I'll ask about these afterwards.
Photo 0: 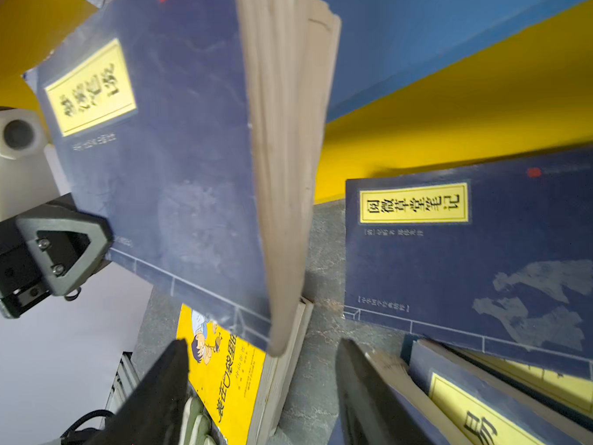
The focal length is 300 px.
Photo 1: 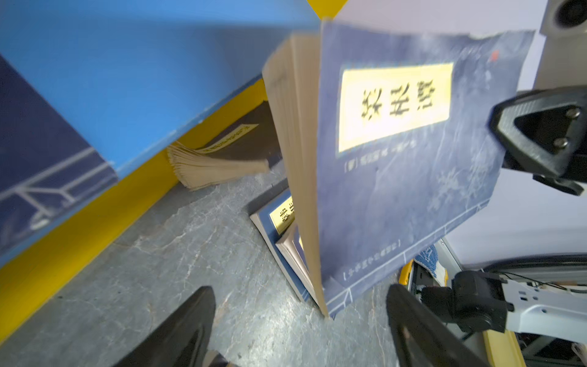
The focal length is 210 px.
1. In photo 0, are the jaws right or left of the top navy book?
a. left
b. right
b.
